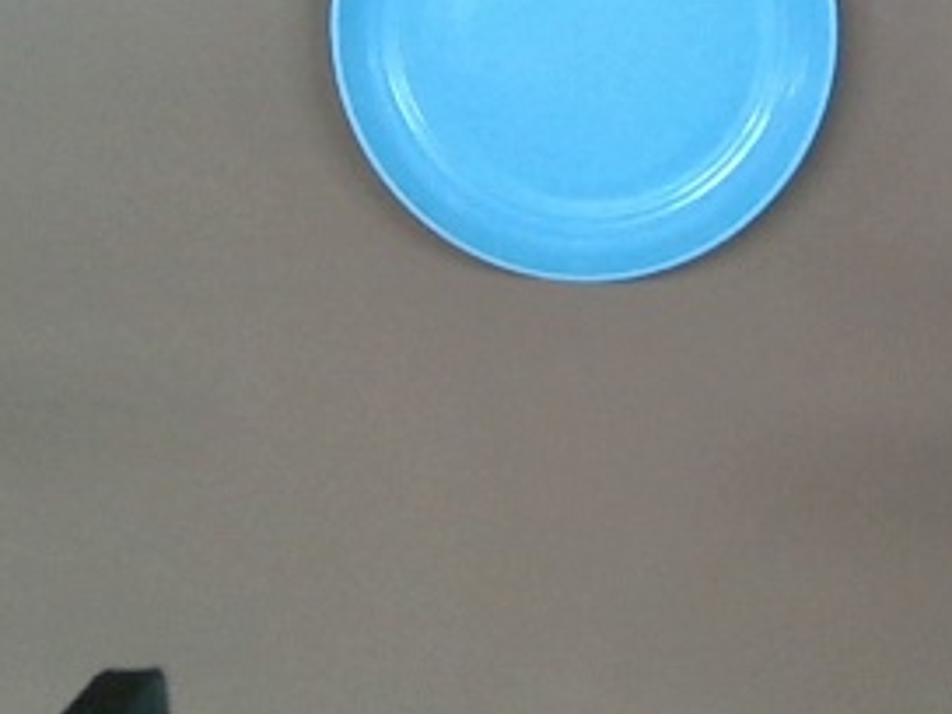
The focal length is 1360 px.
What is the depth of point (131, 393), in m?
0.584
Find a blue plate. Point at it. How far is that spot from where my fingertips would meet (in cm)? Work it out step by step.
Where the fingertips would meet: pixel (581, 712), depth ≈ 16.4 cm
Blue plate: pixel (586, 22), depth ≈ 54.9 cm
Forward = object depth − fingertip depth = 54.9 − 16.4 = 38.5 cm
Right of the fingertips ≈ -2.3 cm
Down from the fingertips ≈ -13.9 cm
Total distance = √(forward² + right² + down²) = √(38.5² + (-2.3)² + (-13.9)²) = 41.0 cm
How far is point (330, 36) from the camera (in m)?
0.554
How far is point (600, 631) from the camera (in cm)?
60.9
